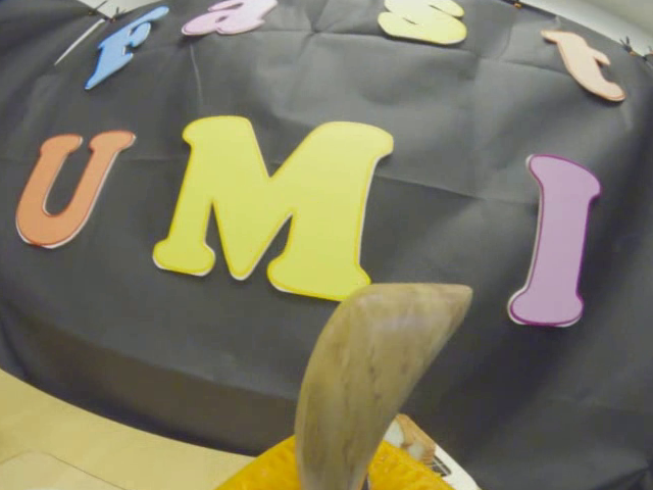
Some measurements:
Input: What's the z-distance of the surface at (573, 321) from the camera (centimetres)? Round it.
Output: Roughly 40 centimetres from the viewpoint.
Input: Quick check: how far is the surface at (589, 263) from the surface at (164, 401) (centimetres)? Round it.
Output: It comes to 73 centimetres.
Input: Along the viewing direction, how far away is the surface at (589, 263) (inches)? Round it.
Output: The depth is 16 inches.
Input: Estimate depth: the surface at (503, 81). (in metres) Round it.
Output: It's 0.50 metres away.
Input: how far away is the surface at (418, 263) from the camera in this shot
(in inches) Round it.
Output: 18 inches or so.
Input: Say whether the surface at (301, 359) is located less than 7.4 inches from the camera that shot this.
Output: no
